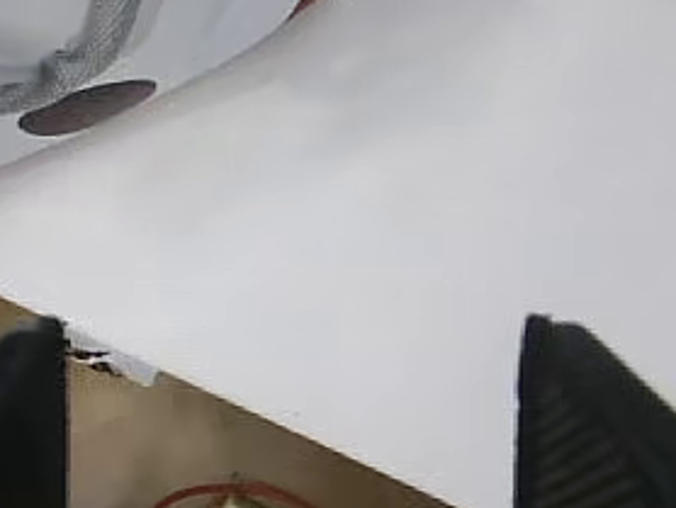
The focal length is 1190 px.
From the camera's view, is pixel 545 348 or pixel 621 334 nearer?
pixel 545 348

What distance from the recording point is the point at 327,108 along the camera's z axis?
1.572ft

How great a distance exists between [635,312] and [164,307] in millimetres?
179

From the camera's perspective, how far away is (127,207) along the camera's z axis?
48.3cm

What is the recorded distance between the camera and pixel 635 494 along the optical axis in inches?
3.51

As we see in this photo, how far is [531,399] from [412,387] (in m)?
0.336

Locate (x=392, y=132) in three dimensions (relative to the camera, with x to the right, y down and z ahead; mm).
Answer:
(22, -48, 472)

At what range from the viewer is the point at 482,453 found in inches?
17.27

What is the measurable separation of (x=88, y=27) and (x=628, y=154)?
206 mm

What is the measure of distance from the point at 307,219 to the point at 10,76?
0.128 meters

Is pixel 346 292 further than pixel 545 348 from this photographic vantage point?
Yes

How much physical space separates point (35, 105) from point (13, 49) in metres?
0.027

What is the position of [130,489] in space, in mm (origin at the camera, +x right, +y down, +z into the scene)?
(-234, 264, 1361)

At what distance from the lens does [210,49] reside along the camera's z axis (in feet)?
1.535

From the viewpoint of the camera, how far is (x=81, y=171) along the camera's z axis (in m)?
0.491

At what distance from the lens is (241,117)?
1.588ft

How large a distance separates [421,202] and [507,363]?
0.226 ft

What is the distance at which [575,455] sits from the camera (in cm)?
10.2

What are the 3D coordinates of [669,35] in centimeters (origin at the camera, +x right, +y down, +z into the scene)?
(12.8, -8.5, 46.2)

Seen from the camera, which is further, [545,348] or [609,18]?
[609,18]

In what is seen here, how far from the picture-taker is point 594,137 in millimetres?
457
